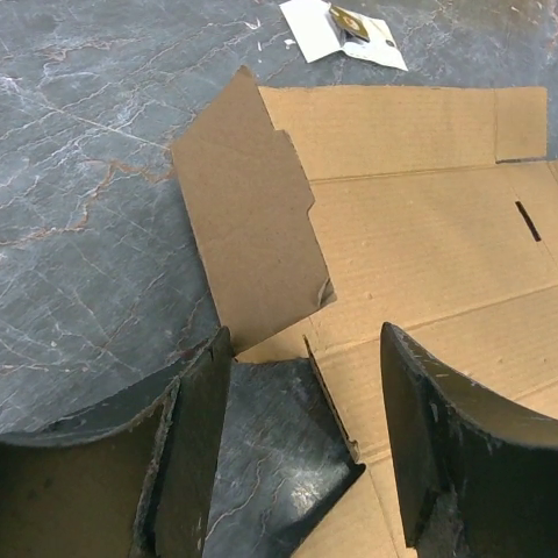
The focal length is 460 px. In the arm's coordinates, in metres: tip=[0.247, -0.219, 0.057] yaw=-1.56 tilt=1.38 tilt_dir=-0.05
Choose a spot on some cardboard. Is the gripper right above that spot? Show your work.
Cardboard: at (456, 237)
Going straight down, the gripper lands at: (304, 339)
Gap right in the image ≈ 0.107 m
Gap up in the image ≈ 0.093 m
Image right, in the arm's axes = (cos(yaw), sin(yaw)) = (cos(-1.56), sin(-1.56)) = (0.011, -1.000)
Image up, in the arm's axes = (-sin(yaw), cos(yaw)) = (1.000, 0.011)
Move = gap right × image right + gap up × image up = 0.107 × (0.011, -1.000) + 0.093 × (1.000, 0.011) = (0.094, -0.106) m
New position = tip + move = (0.247, -0.219) + (0.094, -0.106) = (0.341, -0.325) m
Distance to move = √(0.094² + (-0.106)²) = 0.142 m
Lined up (within 0.02 m)? 0.142 ≥ 0.02, so no
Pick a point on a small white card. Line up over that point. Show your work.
Small white card: at (319, 35)
Going straight down, the gripper lands at: (304, 339)
Gap right in the image ≈ 0.020 m
Gap up in the image ≈ 0.224 m
Image right, in the arm's axes = (cos(yaw), sin(yaw)) = (cos(-1.56), sin(-1.56)) = (0.011, -1.000)
Image up, in the arm's axes = (-sin(yaw), cos(yaw)) = (1.000, 0.011)
Move = gap right × image right + gap up × image up = 0.020 × (0.011, -1.000) + 0.224 × (1.000, 0.011) = (0.224, -0.018) m
New position = tip + move = (0.247, -0.219) + (0.224, -0.018) = (0.471, -0.237) m
Distance to move = √(0.224² + (-0.018)²) = 0.225 m
Lined up already (within 0.02 m)? 0.225 ≥ 0.02, so no
